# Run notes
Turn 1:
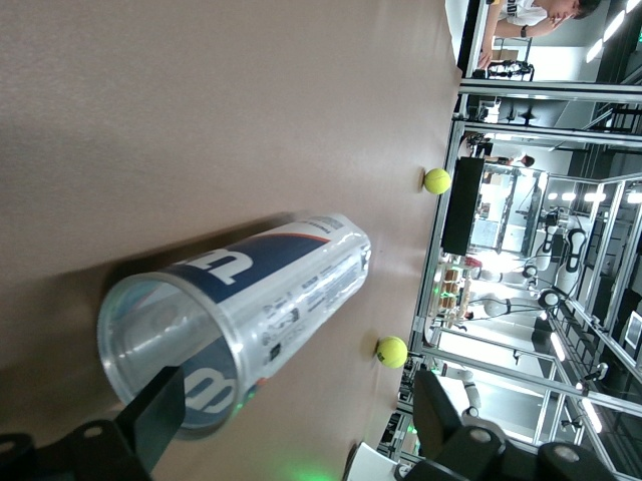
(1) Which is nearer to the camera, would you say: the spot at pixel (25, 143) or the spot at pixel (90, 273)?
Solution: The spot at pixel (25, 143) is the nearer one.
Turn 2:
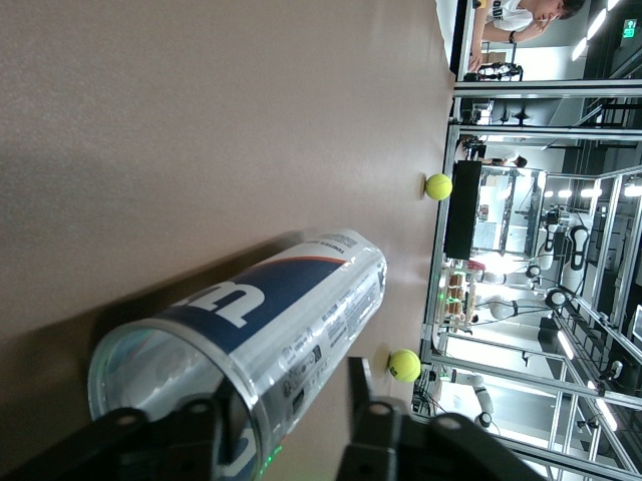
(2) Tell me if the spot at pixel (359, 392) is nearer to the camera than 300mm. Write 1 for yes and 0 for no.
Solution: 1
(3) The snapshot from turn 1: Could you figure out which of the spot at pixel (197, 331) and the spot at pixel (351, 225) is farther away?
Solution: The spot at pixel (351, 225) lies farther out.
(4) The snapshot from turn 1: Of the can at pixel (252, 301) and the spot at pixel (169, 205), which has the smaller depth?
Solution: The closer one is the can at pixel (252, 301).
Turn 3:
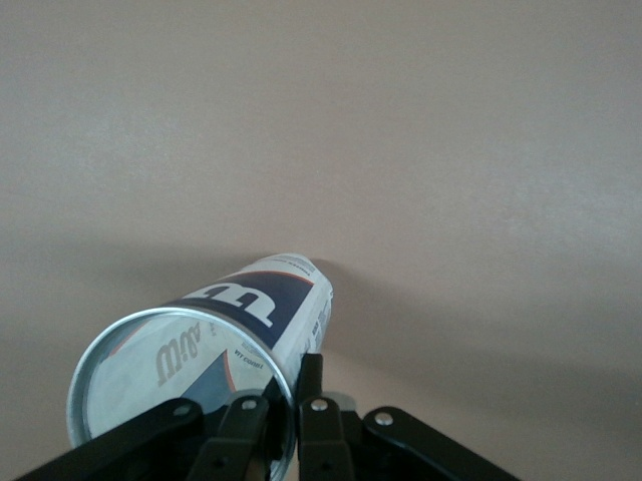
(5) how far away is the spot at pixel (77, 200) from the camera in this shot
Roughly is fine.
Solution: About 355mm.
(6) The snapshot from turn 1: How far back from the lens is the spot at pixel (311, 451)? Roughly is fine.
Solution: 532mm or so.
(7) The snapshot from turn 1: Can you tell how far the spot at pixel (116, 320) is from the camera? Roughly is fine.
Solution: I'd estimate 171mm.
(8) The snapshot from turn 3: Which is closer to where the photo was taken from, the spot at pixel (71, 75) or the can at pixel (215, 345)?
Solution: The can at pixel (215, 345).
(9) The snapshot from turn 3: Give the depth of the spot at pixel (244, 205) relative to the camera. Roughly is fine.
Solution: Around 344mm.
